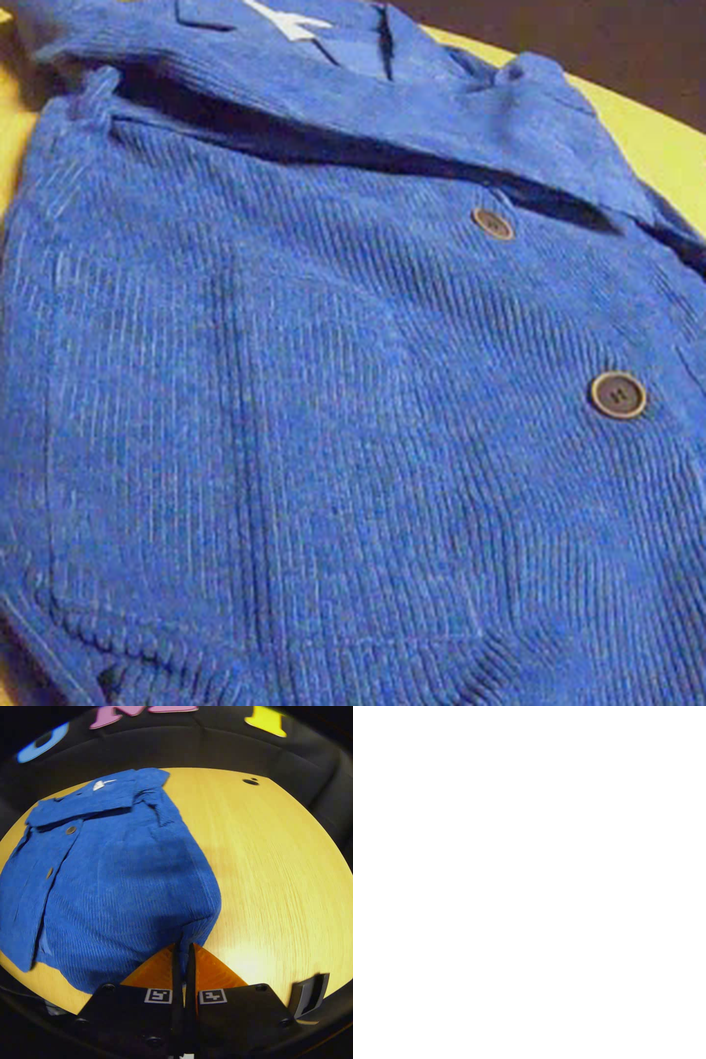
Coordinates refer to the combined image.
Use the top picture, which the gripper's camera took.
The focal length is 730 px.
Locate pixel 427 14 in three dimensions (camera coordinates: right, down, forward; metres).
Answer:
(0.096, -0.362, 0.610)

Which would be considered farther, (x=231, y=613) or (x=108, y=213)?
(x=108, y=213)

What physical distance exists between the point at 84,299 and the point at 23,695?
131 millimetres

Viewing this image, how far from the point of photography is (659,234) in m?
0.362

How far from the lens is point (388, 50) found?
0.495 m

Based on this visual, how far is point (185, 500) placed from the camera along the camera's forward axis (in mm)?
164

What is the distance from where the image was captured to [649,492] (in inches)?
8.41

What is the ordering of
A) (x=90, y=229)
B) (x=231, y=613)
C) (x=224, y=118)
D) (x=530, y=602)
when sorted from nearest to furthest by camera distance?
(x=231, y=613) → (x=530, y=602) → (x=90, y=229) → (x=224, y=118)

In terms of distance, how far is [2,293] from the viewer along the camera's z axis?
0.189 metres

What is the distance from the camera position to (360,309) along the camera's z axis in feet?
0.776

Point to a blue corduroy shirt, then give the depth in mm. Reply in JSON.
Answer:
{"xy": [396, 447], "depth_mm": 199}

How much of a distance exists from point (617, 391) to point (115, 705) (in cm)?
19.7

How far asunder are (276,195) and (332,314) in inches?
2.42

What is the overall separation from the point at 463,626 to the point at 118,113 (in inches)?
9.70

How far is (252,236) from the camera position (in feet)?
0.808

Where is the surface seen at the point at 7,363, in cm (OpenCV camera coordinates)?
(-8.9, 0.1, 17.2)

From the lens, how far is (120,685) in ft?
0.402

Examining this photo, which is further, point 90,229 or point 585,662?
point 90,229
